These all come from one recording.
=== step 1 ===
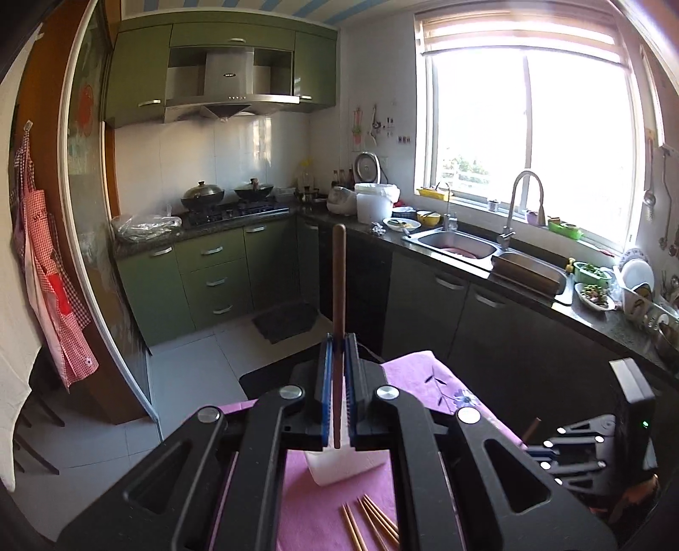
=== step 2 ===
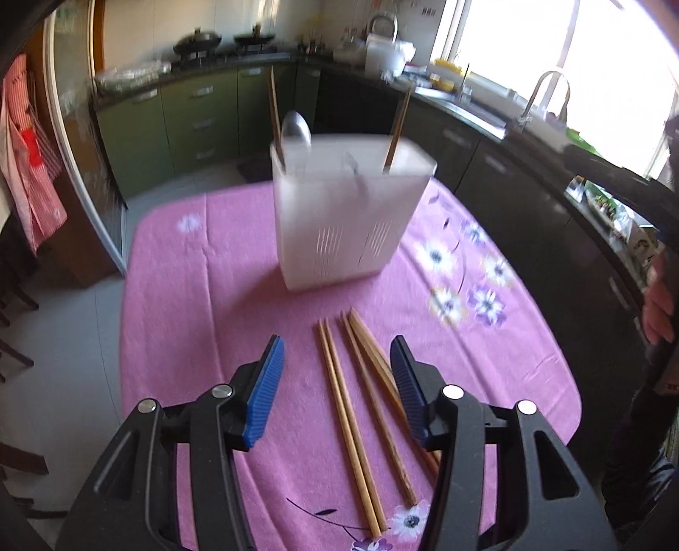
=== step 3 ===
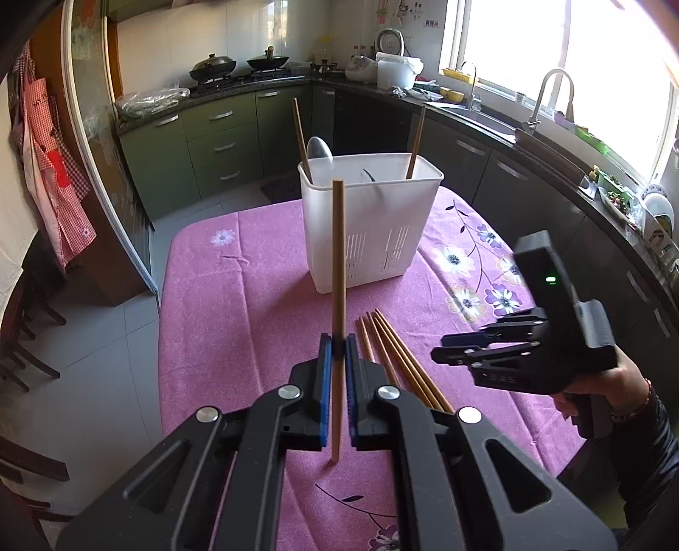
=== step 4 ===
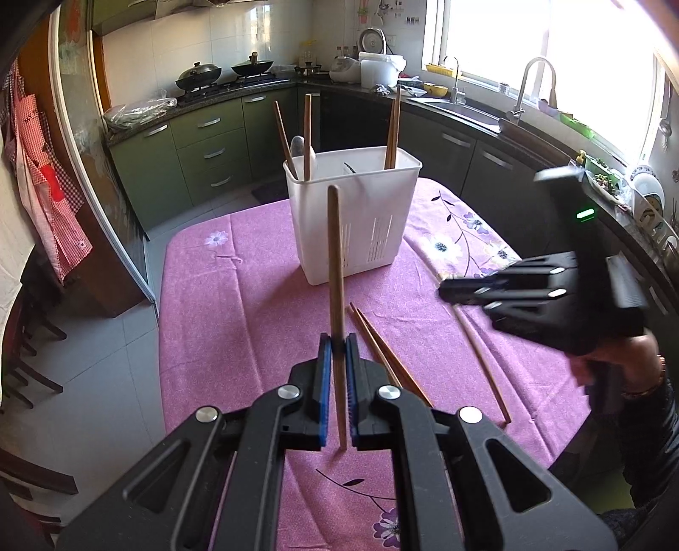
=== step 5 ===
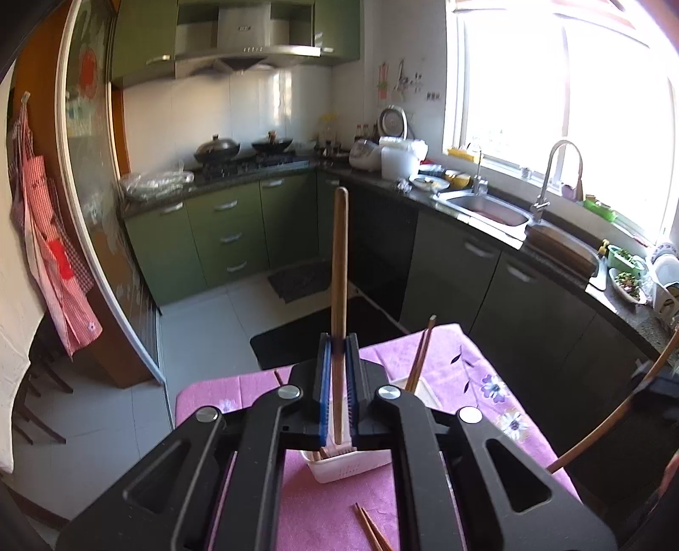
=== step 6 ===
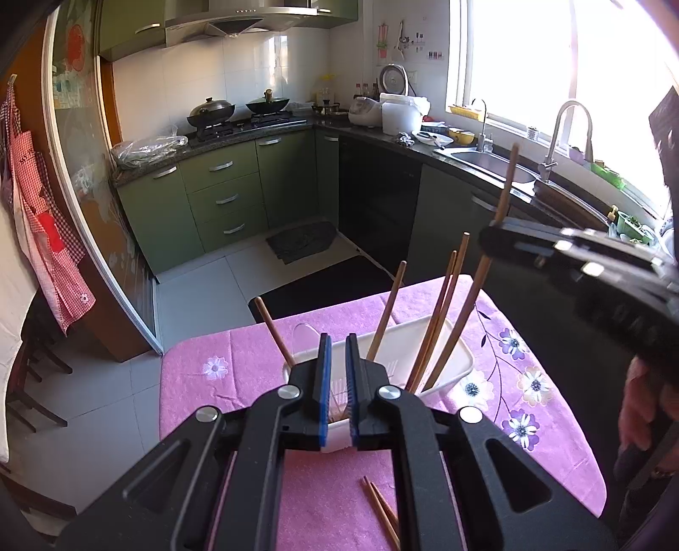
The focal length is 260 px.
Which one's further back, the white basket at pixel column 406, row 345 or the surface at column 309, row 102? The surface at column 309, row 102.
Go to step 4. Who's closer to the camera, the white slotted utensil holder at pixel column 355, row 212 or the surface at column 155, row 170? The white slotted utensil holder at pixel column 355, row 212.
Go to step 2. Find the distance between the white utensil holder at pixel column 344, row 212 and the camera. 0.2 meters.
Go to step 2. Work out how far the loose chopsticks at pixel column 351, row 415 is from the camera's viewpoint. 0.2 meters.
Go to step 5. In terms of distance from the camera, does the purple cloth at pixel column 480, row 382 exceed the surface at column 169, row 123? No.
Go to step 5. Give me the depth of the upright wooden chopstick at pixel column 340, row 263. 0.1 meters.
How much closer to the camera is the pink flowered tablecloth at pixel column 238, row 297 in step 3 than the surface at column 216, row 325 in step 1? 1.4 meters.
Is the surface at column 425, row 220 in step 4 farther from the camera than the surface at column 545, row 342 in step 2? Yes.
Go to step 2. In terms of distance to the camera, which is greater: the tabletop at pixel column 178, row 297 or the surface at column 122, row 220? The surface at column 122, row 220.
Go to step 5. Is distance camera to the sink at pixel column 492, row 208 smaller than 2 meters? Yes.
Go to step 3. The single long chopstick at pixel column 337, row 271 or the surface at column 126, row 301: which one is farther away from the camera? The surface at column 126, row 301.
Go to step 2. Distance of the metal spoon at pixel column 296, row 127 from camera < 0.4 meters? Yes.
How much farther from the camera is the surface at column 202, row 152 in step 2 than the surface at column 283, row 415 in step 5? 1.3 meters.
